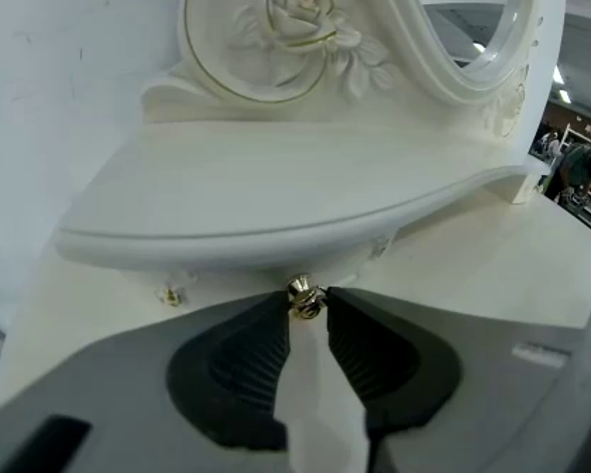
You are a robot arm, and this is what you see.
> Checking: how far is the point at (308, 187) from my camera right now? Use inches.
I'd say 3.8 in.
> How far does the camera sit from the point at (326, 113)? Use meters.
0.178 m or so.
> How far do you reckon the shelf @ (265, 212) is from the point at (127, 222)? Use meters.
Best guess: 0.051 m.
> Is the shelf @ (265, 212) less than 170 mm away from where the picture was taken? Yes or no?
Yes
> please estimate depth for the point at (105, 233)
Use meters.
About 0.059 m.
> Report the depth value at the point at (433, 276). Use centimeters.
18.3 cm.
